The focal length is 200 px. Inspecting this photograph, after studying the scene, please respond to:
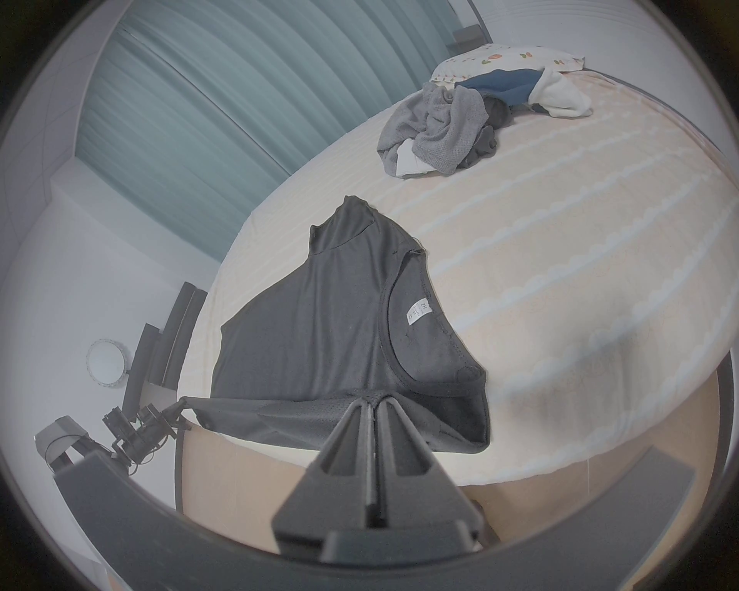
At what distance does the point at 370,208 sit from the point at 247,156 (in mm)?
1659

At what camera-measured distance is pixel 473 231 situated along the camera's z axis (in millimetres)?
232

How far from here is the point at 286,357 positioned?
0.312 meters

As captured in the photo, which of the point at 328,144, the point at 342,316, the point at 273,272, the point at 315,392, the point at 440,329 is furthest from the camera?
the point at 328,144

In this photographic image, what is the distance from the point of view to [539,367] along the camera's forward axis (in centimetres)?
13.2

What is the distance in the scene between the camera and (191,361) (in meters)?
0.658

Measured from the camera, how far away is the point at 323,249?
396 millimetres

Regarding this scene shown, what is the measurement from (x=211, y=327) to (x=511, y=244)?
0.920 m

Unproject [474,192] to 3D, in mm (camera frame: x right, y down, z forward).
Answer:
(159, -155, 258)

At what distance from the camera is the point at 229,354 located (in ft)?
1.476

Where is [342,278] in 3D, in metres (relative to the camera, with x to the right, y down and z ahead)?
(-0.042, -0.027, 0.322)

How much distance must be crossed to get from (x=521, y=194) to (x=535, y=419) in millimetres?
266

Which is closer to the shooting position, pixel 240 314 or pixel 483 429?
pixel 483 429

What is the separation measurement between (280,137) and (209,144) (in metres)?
0.635

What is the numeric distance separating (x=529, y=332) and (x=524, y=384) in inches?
1.83

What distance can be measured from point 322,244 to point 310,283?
0.092 metres

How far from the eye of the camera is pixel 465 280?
210mm

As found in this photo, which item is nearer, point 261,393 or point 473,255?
point 473,255

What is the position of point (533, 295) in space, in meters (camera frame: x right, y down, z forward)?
(0.159, 0.000, 0.160)

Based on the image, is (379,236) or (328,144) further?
(328,144)

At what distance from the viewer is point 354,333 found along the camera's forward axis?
0.842ft

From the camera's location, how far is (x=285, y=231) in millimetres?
614

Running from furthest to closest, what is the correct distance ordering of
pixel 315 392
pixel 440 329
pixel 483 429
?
pixel 315 392 → pixel 440 329 → pixel 483 429
